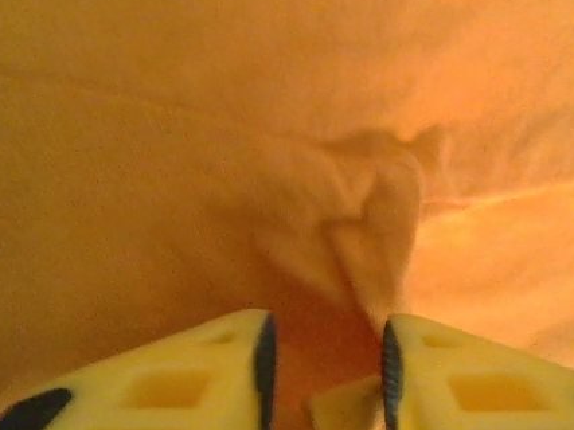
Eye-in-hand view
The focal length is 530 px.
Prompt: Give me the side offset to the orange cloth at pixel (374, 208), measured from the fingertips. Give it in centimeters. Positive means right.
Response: 1.0

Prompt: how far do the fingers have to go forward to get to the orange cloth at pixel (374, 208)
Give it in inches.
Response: 1.3

